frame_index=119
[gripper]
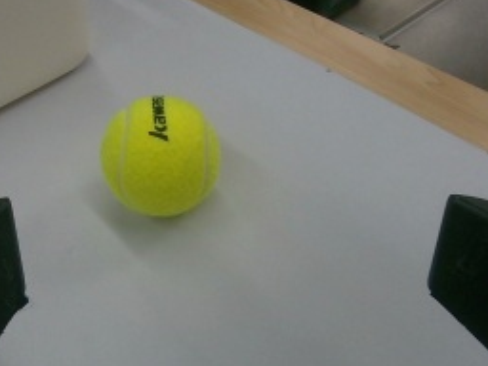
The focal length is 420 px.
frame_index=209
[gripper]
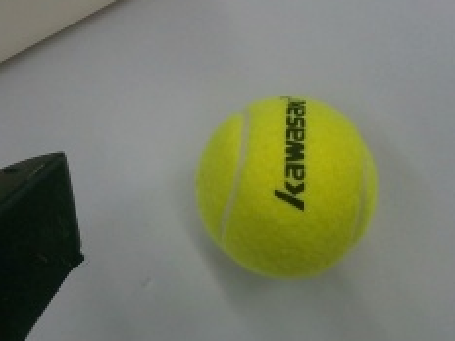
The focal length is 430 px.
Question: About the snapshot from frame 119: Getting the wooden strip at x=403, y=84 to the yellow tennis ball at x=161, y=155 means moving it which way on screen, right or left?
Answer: left

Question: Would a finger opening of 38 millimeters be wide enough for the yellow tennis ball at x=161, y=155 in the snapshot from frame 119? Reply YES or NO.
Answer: NO

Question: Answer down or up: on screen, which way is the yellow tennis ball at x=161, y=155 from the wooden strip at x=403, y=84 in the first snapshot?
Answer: down

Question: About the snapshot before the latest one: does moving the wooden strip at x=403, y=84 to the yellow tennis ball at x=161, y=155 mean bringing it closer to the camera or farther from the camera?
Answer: closer

